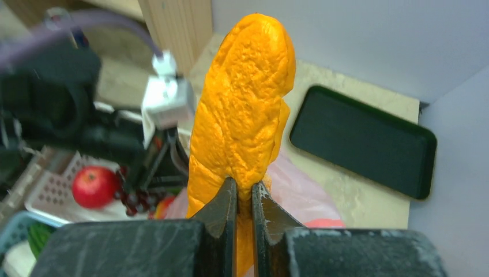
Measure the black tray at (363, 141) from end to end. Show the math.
True size ≈ 31.5 cm
Edges: (298, 113), (433, 169)
Size in pixels = √((433 − 298)² + (169 − 113)²) = 146 px
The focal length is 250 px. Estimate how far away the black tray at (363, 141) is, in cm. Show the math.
Distance = focal length × true size ÷ size in pixels = 250 × 31.5 ÷ 146 = 53.9 cm
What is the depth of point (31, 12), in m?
0.582
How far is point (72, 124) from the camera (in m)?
0.239
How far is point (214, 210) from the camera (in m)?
0.093
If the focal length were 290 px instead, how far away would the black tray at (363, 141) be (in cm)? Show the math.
Distance = focal length × true size ÷ size in pixels = 290 × 31.5 ÷ 146 = 62.6 cm
